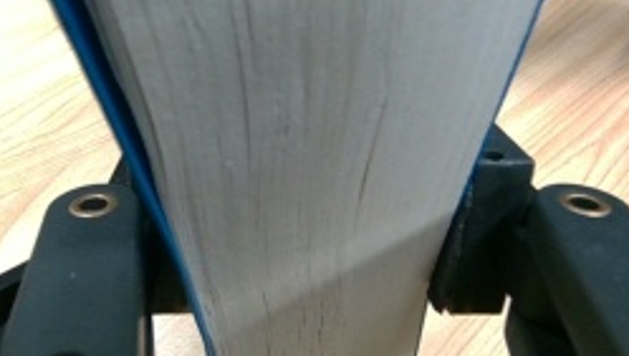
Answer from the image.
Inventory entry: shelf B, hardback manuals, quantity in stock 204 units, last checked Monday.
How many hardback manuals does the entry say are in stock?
204 units
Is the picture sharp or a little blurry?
A little blurry
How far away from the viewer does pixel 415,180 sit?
About 7.3 cm
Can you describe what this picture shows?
A black gripper has its jaws on either side of a thick book with a blue cover, above a surface with a wood-grain look.
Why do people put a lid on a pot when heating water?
The lid keeps heat in, so the water boils sooner.
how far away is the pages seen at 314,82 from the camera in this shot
About 5.7 cm
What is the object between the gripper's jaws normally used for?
Reading
